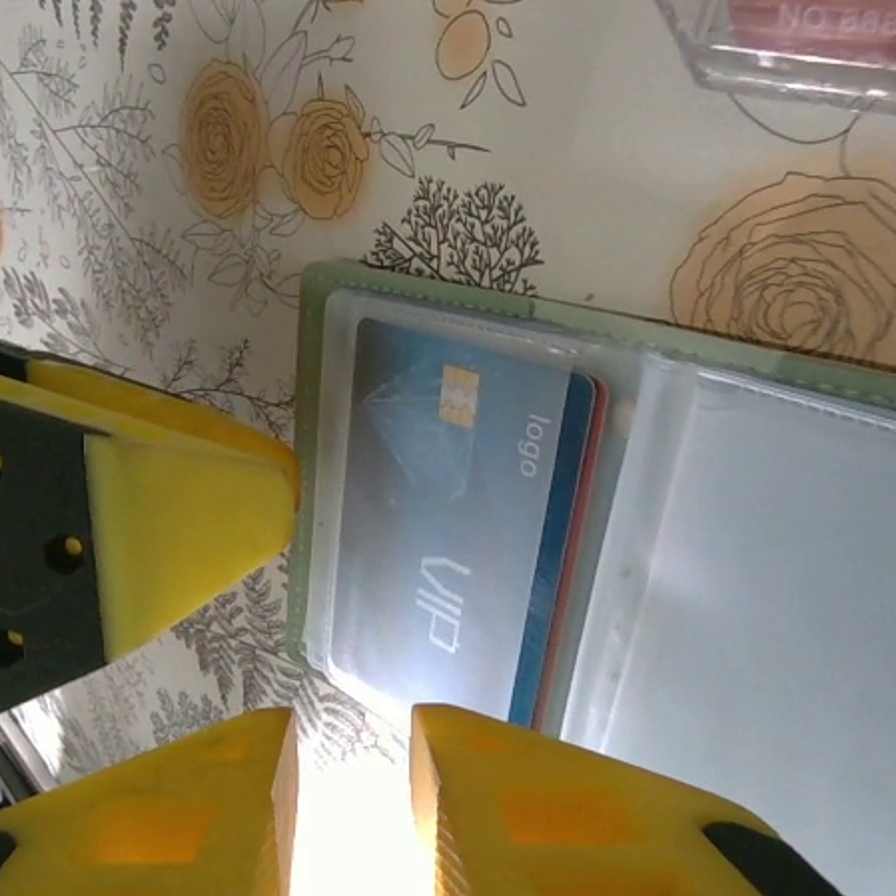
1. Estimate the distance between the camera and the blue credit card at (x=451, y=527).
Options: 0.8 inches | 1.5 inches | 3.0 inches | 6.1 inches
6.1 inches
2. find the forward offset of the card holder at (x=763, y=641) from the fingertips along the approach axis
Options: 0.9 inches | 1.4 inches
0.9 inches
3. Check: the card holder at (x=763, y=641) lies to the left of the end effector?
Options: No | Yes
No
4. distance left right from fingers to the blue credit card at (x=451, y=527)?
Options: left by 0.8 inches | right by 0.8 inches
right by 0.8 inches
